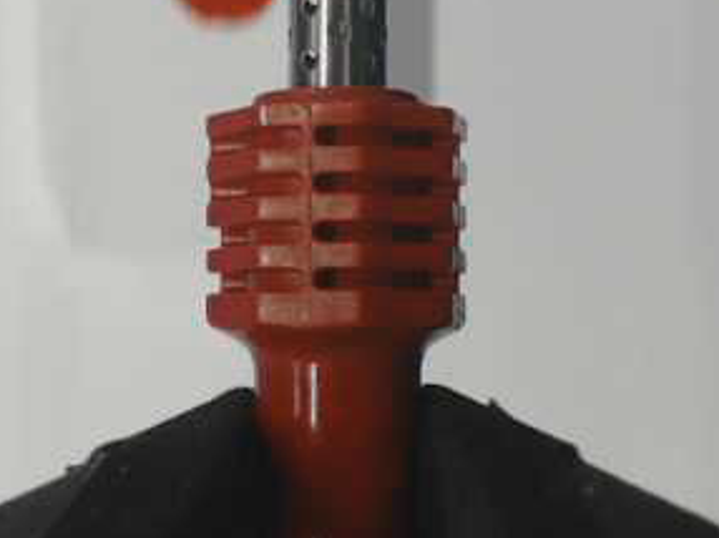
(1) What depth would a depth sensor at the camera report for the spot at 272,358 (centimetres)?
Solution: 15.4
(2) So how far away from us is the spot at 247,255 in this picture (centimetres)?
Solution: 15.4
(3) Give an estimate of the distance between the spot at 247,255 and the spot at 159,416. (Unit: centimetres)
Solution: 16.7
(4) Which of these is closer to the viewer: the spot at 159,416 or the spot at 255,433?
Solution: spot at 255,433
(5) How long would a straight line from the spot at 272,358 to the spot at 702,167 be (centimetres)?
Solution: 19.0
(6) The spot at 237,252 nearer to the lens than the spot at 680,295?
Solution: Yes
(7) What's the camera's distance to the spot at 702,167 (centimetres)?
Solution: 32.6
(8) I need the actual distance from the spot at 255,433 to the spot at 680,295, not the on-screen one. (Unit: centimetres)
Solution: 18.9
